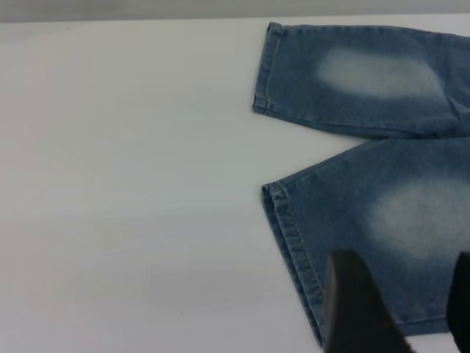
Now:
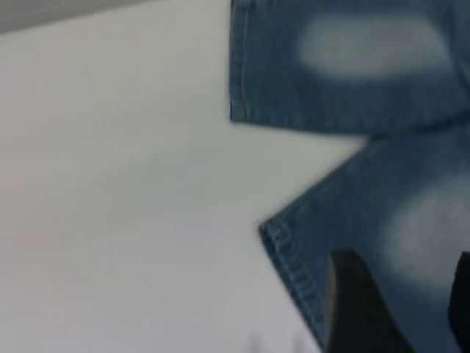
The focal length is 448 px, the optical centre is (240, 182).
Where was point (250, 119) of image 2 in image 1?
[269, 109]
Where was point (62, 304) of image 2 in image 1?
[79, 219]
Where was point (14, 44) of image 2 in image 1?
[86, 28]
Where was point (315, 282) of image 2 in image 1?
[304, 238]
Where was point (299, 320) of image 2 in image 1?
[285, 267]
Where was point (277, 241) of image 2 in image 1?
[276, 200]
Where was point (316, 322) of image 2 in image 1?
[300, 269]
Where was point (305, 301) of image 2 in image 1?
[292, 252]
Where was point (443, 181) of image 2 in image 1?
[428, 178]
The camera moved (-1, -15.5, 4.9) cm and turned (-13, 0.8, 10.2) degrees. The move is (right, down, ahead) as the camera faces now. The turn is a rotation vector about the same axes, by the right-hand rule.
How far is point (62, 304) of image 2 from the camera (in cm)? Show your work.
Same point in image 1: (79, 219)
Lens distortion: small
Corrected for the turn = (79, 219) rotated by (13, -0.8, -10.2) degrees = (72, 146)
Shift in y = 146 - 304 = -158 px
Pixels from centre = 146 - 182 = -36 px
Depth = (focal length * move down - pixels from centre * move ahead) / shift = (448 * (-15.5) - (-36) * 4.9) / (-158) = (-6944 - (-176.4)) / (-158) = -6767.6 / (-158) = 42.8 cm
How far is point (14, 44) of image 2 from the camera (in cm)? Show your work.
Same point in image 1: (86, 28)
Lens distortion: small
Corrected for the turn = (86, 28) rotated by (13, -0.8, -10.2) degrees = (25, -63)
Shift in y = -63 - 44 = -107 px
Pixels from centre = -63 - 182 = -245 px
Depth = (focal length * move down - pixels from centre * move ahead) / shift = (448 * (-15.5) - (-245) * 4.9) / (-107) = (-6944 - (-1200.5)) / (-107) = -5743.5 / (-107) = 53.7 cm
